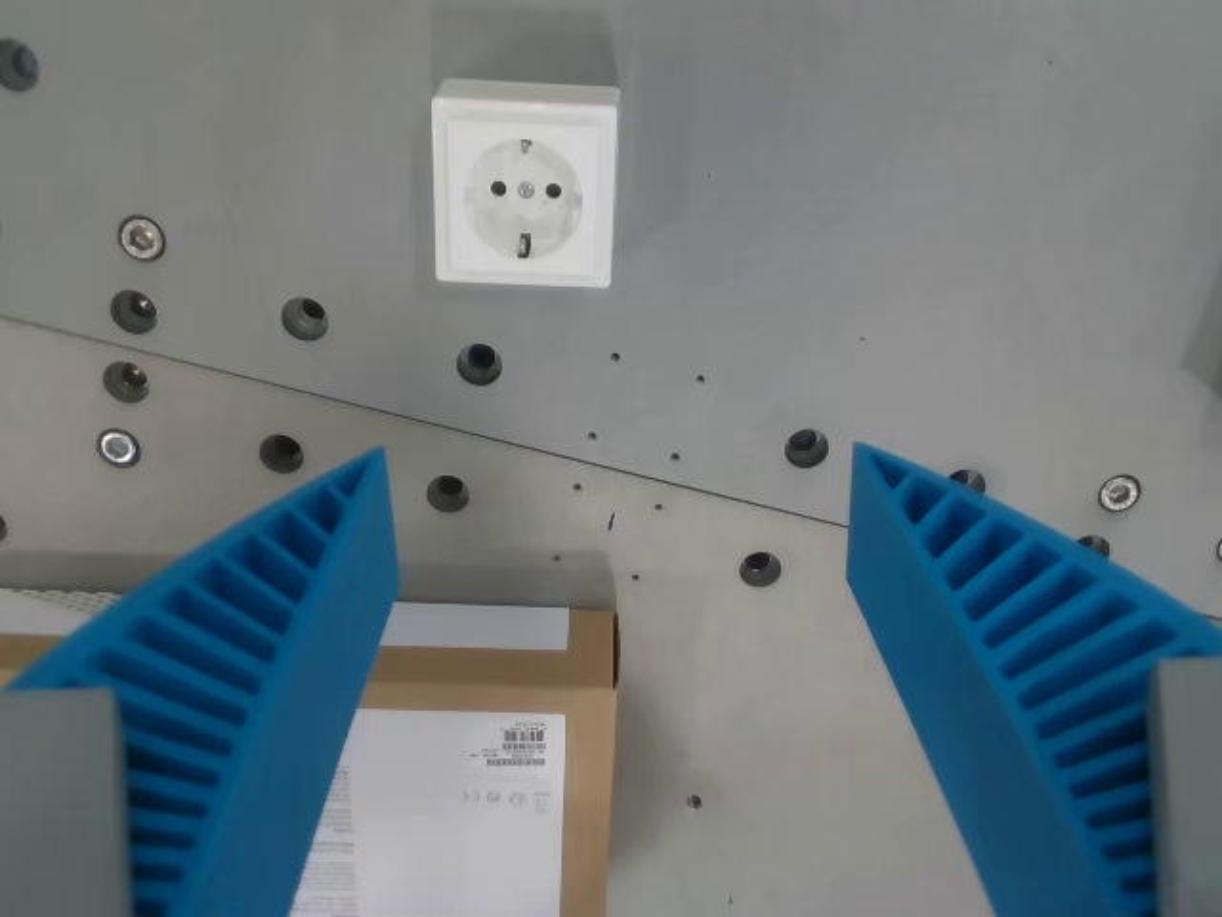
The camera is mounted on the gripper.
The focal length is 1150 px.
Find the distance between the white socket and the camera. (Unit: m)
0.385 metres, roughly.
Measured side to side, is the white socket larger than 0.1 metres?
No
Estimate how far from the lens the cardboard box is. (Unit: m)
About 0.461 metres.
